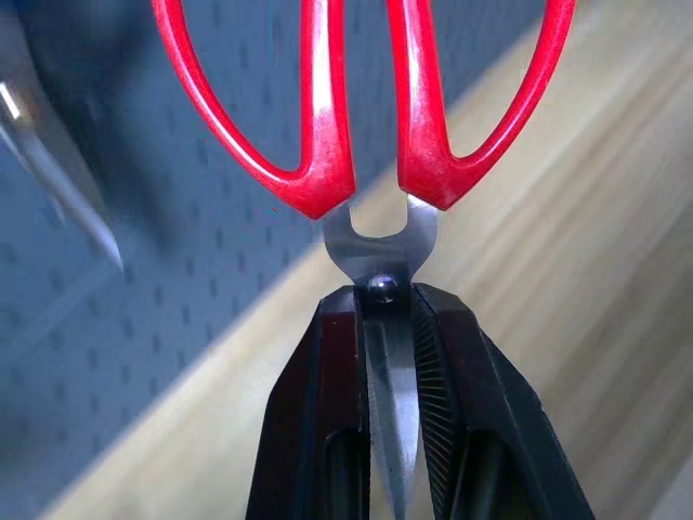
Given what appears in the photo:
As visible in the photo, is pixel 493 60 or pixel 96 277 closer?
pixel 96 277

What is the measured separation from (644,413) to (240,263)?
0.238m

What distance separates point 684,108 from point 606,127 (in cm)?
4.6

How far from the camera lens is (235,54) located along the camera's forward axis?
0.689 ft

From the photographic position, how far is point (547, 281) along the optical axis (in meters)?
0.243

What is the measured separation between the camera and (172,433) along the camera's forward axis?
275 millimetres

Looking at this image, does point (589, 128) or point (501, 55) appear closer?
point (589, 128)

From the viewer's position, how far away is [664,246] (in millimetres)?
230

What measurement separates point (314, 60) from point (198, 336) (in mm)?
253

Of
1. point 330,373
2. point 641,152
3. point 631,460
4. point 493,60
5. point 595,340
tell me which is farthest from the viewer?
point 493,60

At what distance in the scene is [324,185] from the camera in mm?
87

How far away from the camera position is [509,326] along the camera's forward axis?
0.236 meters

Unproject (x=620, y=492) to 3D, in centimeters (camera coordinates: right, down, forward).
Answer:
(11.7, 9.7, 17.7)

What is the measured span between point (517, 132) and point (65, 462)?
0.333 meters

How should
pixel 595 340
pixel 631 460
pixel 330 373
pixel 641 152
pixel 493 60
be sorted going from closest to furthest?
1. pixel 330 373
2. pixel 631 460
3. pixel 595 340
4. pixel 641 152
5. pixel 493 60

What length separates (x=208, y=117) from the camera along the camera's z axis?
0.261 feet

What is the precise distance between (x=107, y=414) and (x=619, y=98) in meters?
0.420

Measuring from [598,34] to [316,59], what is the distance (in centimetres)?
37.8

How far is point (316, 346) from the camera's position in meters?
0.075

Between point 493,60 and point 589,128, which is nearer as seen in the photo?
point 589,128

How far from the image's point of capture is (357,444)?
62mm

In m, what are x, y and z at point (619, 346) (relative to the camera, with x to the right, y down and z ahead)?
(0.138, 0.042, 0.209)

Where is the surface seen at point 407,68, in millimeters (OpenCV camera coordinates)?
(12, -36, 79)
